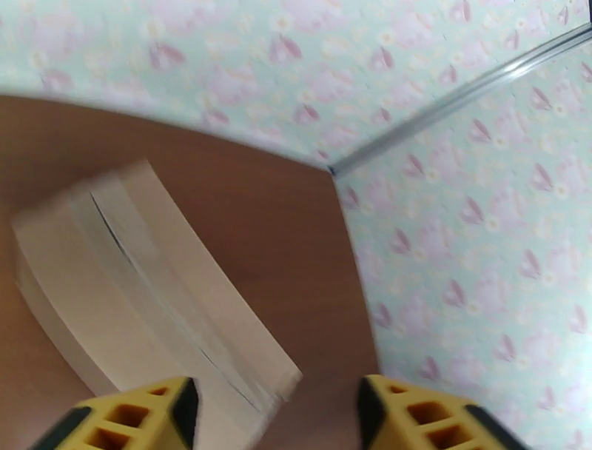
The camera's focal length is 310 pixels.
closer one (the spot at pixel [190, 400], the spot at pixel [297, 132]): the spot at pixel [190, 400]
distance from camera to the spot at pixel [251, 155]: 60cm
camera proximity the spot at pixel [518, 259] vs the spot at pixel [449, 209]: the spot at pixel [518, 259]
